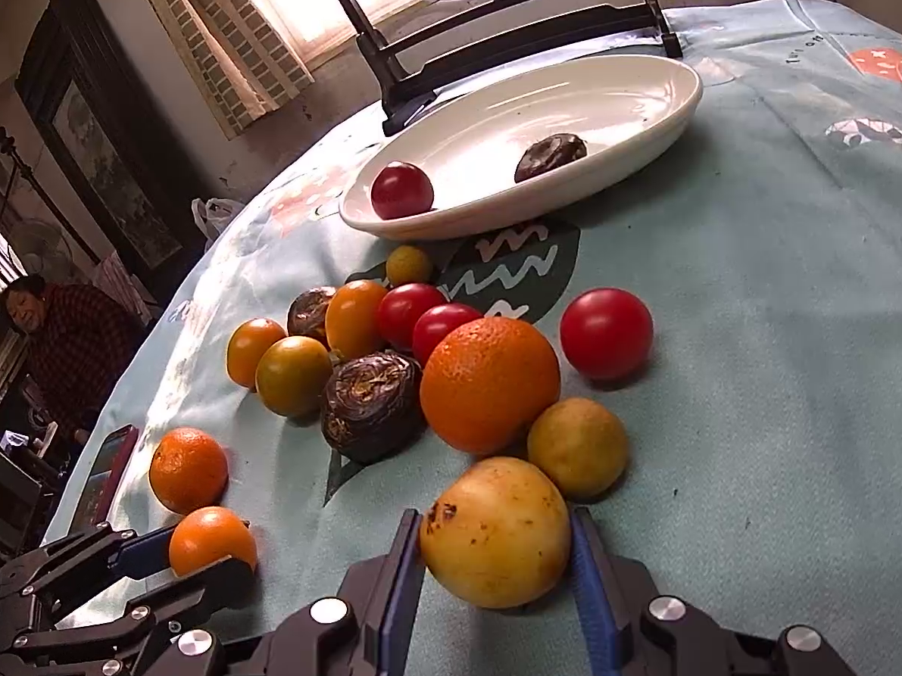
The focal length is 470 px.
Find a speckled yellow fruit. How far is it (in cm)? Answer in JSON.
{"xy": [495, 534], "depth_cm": 10.4}
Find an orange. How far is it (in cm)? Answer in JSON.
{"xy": [491, 377], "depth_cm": 13.1}
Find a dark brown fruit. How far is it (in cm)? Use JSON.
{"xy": [369, 407], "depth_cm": 16.6}
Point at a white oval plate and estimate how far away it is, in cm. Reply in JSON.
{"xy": [629, 107], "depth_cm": 27.5}
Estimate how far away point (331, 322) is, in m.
0.211
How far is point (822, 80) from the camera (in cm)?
20.6
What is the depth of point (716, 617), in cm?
9.6
